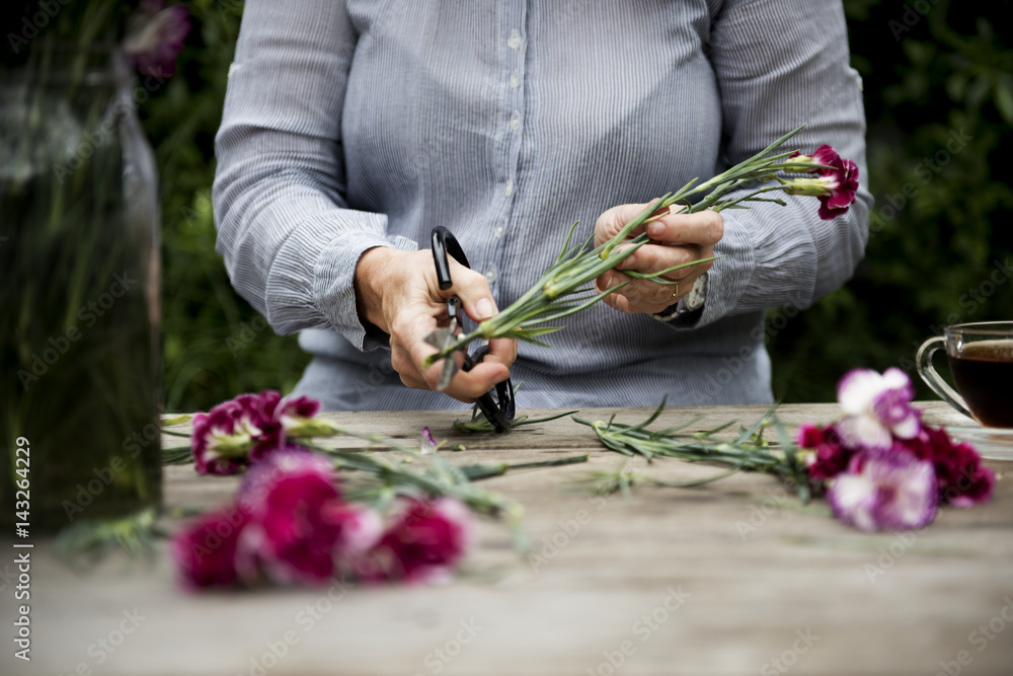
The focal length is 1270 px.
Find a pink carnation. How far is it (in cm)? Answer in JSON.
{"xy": [299, 520], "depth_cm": 66.4}
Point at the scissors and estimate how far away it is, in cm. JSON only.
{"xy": [452, 330], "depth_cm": 92.6}
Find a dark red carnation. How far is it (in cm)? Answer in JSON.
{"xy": [420, 543], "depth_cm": 68.5}
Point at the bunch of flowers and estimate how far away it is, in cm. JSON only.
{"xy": [717, 197], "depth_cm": 100.8}
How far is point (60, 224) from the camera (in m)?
0.700
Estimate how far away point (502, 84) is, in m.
1.237
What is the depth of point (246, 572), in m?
0.670
